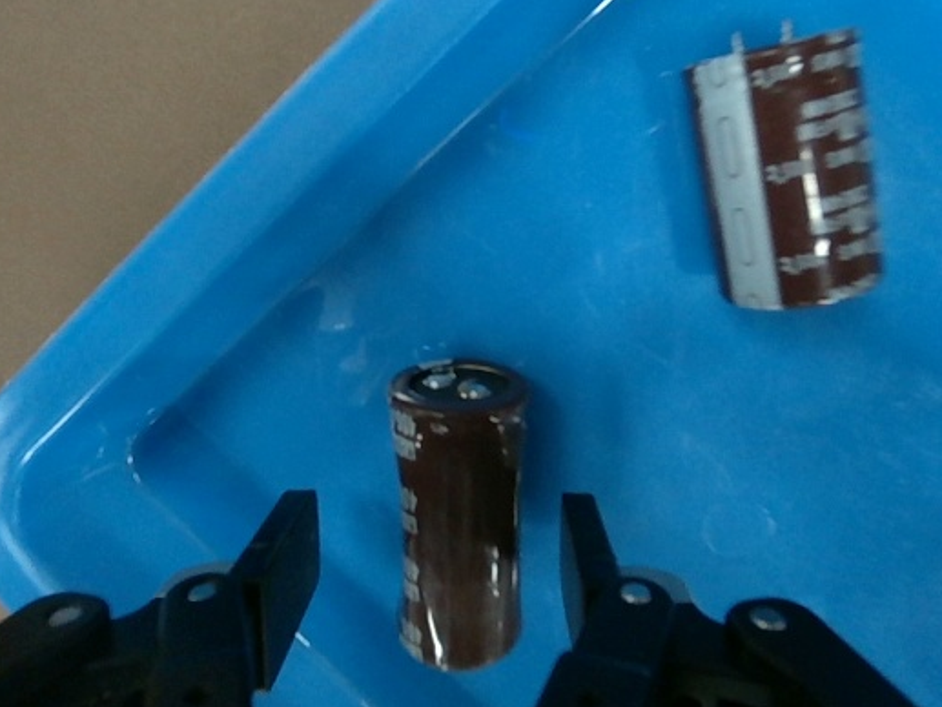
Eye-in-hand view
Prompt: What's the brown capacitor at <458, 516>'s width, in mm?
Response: 24 mm

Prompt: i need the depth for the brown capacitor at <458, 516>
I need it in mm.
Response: 139 mm

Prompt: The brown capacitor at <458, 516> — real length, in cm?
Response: 6.5 cm

